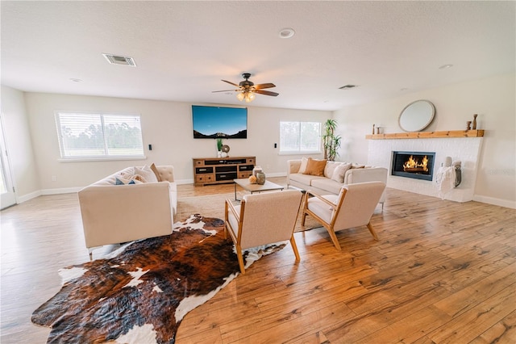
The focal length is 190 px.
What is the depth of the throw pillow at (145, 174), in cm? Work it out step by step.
Endpoints: (134, 167), (157, 181)
True span: about 45.0 cm
Apparent span = sqrt((157 - 134)^2 + (181 - 167)^2) = 27 px
Depth = focal length * true span / apparent span = 190 * 45.0 / 27 = 316.7 cm
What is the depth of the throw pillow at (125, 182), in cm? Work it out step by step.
Endpoints: (114, 181), (135, 181)
True span: about 24.5 cm
Apparent span = 135 - 114 = 21 px
Depth = focal length * true span / apparent span = 190 * 24.5 / 21 = 221.7 cm
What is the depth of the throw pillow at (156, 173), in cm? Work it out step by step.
Endpoints: (151, 164), (160, 181)
True span: about 39.1 cm
Apparent span = sqrt((160 - 151)^2 + (181 - 164)^2) = 19 px
Depth = focal length * true span / apparent span = 190 * 39.1 / 19 = 391.0 cm
